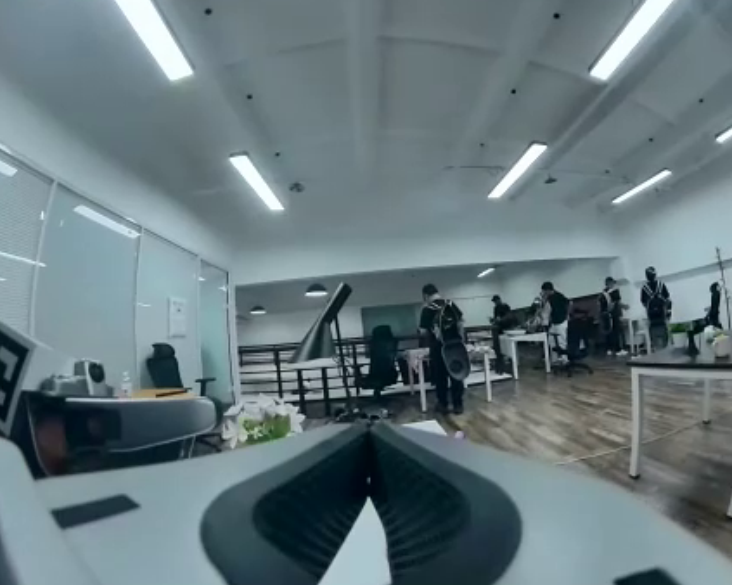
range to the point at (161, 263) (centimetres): 260.3
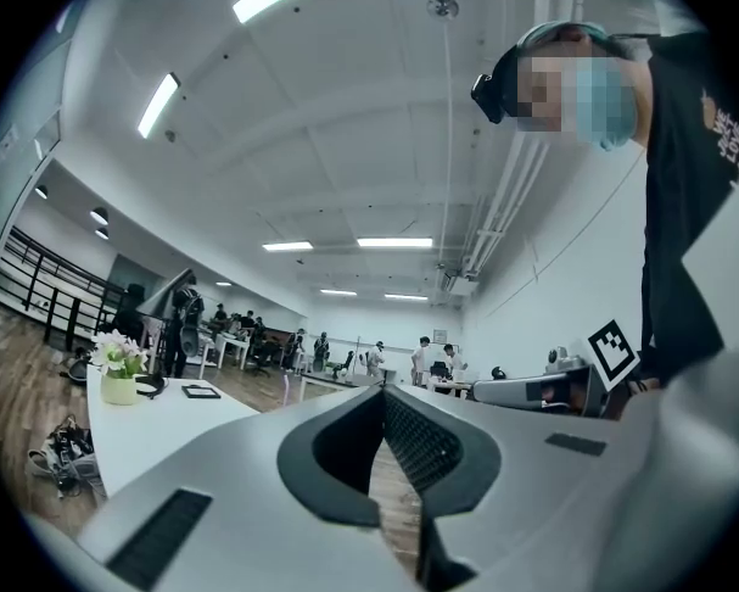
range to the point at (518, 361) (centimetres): 194.0
